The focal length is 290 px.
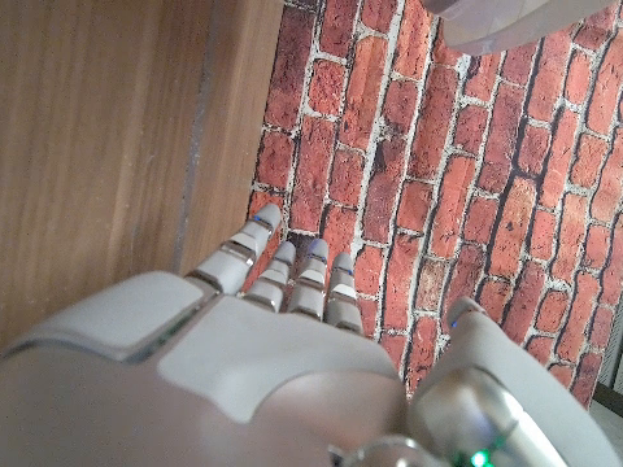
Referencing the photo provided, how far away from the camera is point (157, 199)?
0.212 metres

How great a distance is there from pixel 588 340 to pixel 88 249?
86.2cm

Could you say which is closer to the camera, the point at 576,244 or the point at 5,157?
the point at 5,157

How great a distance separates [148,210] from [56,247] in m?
0.070

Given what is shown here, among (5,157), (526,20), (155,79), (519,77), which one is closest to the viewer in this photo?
(5,157)

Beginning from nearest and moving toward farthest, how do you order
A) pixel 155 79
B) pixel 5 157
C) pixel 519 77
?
pixel 5 157 → pixel 155 79 → pixel 519 77

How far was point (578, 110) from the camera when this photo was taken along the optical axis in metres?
0.527

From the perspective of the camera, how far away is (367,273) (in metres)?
0.553

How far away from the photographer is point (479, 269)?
0.556 meters

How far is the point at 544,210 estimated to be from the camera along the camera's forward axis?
0.540 meters

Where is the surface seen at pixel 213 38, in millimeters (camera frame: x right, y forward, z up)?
(-77, 250, 146)

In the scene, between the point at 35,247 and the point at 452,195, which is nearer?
the point at 35,247

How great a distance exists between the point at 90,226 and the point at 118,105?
0.056 meters

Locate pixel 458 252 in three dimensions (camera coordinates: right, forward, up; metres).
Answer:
(0.301, 0.554, -0.035)

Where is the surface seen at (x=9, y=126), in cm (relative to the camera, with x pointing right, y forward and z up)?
(-9.7, 10.8, 3.2)

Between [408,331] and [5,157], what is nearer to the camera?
[5,157]

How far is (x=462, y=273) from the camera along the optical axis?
0.560 meters

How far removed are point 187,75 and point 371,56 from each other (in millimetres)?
405

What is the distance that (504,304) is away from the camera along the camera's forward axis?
0.562m

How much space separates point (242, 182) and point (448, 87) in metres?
0.408

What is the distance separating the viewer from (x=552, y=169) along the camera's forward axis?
1.748 feet

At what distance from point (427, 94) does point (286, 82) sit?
0.260m

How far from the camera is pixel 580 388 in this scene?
58.2 centimetres
